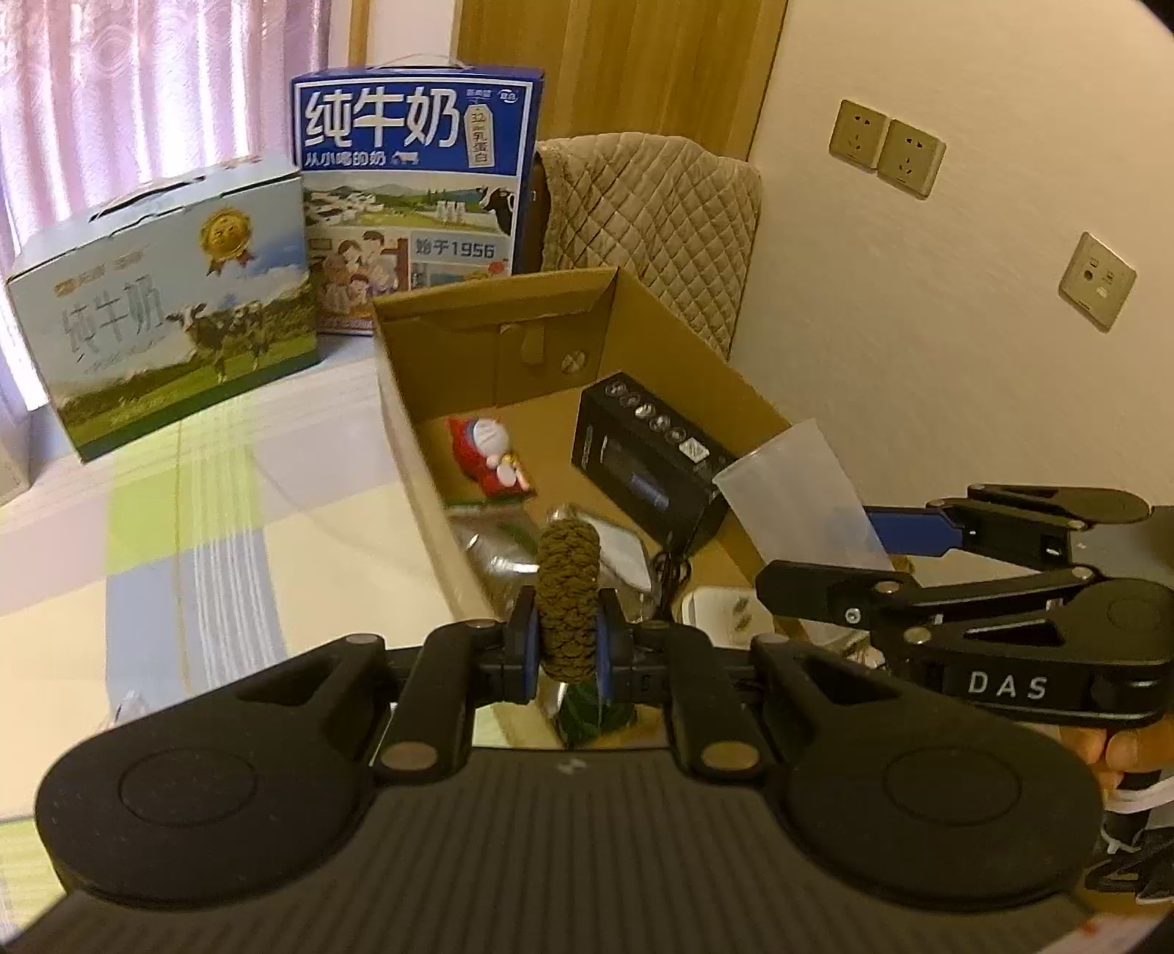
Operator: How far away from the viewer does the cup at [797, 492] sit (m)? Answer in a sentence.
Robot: From the lens, the cup at [797, 492] is about 0.175 m away.
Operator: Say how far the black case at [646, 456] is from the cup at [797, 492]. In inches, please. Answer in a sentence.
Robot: The distance from the black case at [646, 456] to the cup at [797, 492] is 8.0 in.
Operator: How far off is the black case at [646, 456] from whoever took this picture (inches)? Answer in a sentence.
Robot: Measured from the camera, the black case at [646, 456] is 14.8 in away.
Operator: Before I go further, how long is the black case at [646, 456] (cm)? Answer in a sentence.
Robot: The longest side of the black case at [646, 456] is approximately 13.8 cm.
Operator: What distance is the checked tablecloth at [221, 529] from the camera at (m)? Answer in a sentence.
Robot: In camera coordinates, the checked tablecloth at [221, 529] has a depth of 0.359 m.
